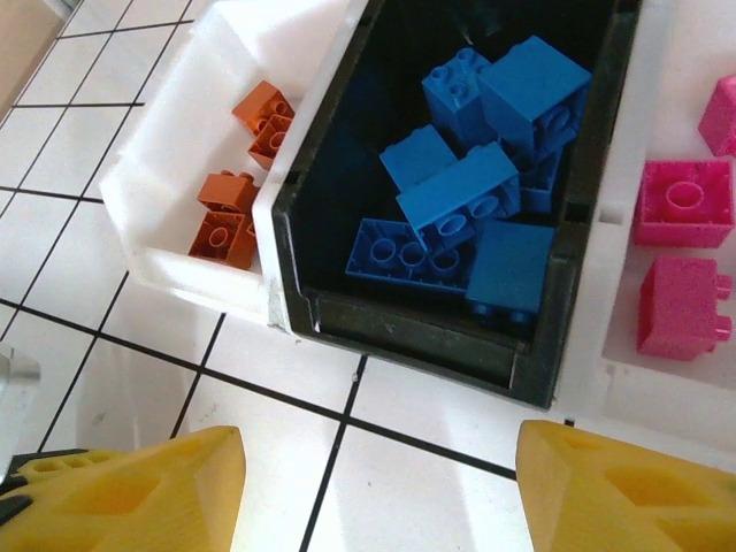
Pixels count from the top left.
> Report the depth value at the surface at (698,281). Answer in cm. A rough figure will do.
16 cm
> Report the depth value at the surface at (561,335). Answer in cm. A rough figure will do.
15 cm
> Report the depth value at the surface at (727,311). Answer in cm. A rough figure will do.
18 cm
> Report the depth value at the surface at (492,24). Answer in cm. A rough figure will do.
22 cm
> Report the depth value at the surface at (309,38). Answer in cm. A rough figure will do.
27 cm
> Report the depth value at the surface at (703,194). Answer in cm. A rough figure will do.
18 cm
